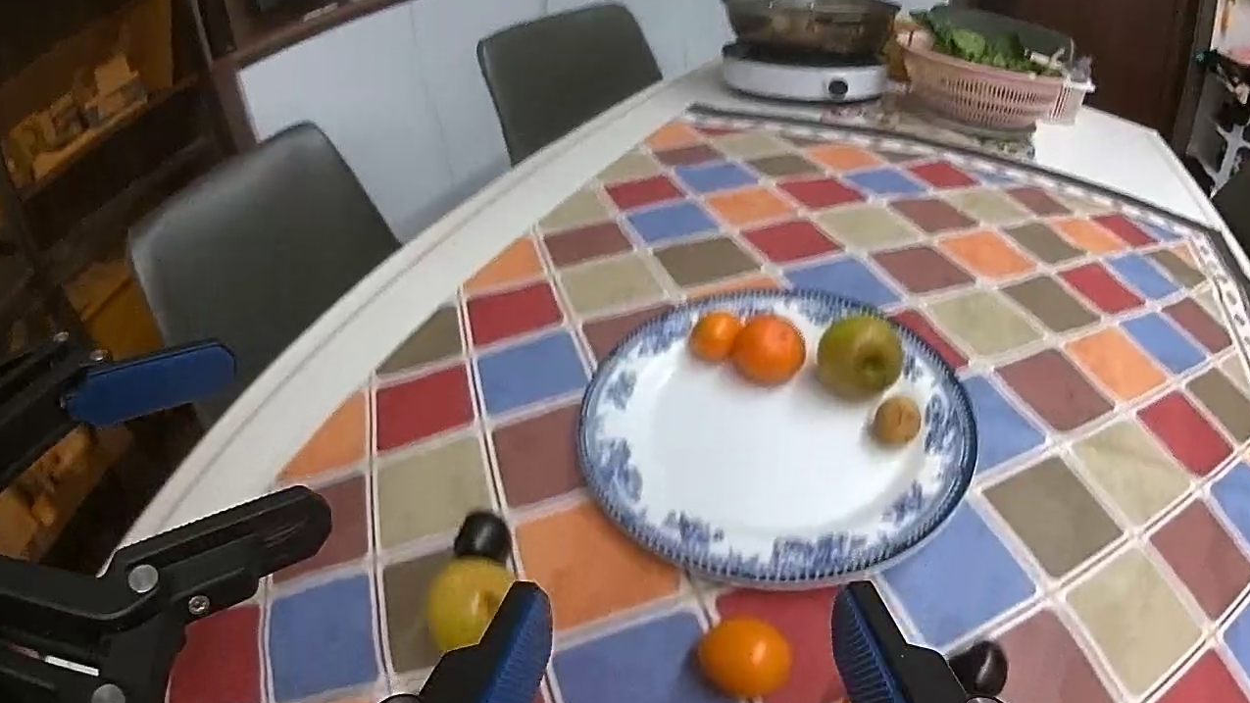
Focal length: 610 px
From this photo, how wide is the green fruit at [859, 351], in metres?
0.048 metres wide.
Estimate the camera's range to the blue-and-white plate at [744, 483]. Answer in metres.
Close to 0.307 metres.
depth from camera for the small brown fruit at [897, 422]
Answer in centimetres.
Approximately 30.3 centimetres.
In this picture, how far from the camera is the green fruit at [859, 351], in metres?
Close to 0.317 metres.
